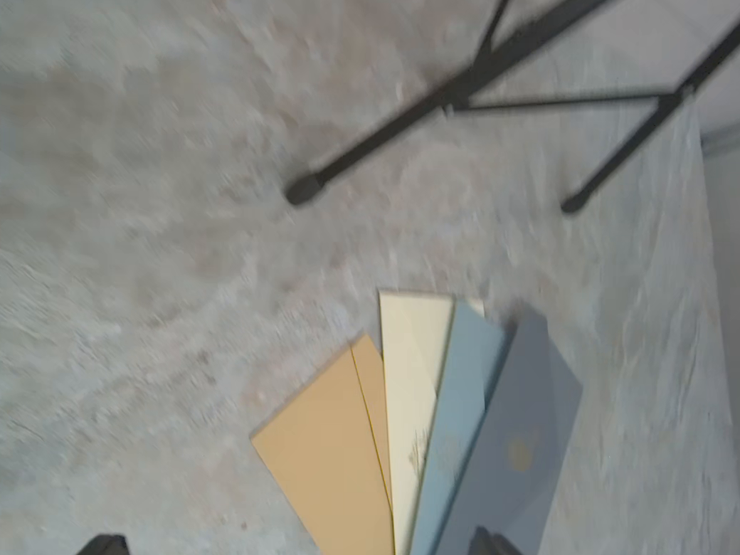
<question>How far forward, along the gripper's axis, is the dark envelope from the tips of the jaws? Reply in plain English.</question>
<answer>Along the gripper's pointing direction, the dark envelope lies ahead of the fingertips by 20.6 centimetres.</answer>
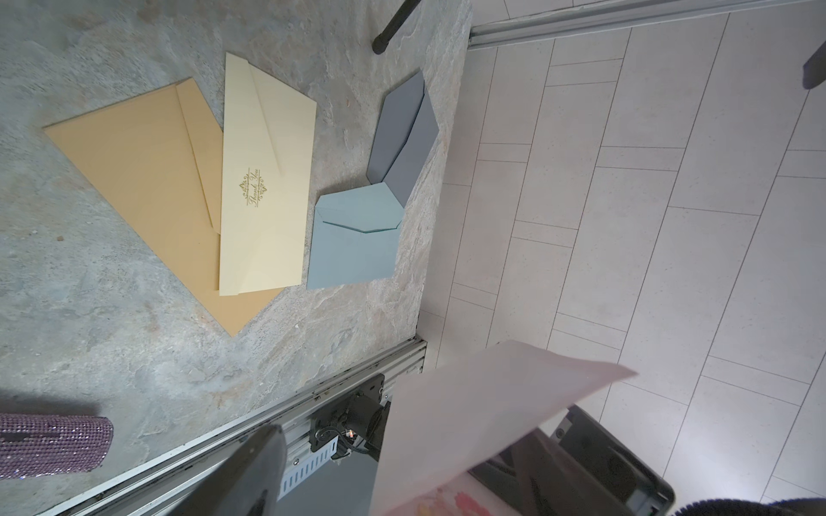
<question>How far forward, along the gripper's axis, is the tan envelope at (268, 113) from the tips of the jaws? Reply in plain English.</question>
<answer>Along the gripper's pointing direction, the tan envelope at (268, 113) lies ahead of the fingertips by 28.7 centimetres.</answer>
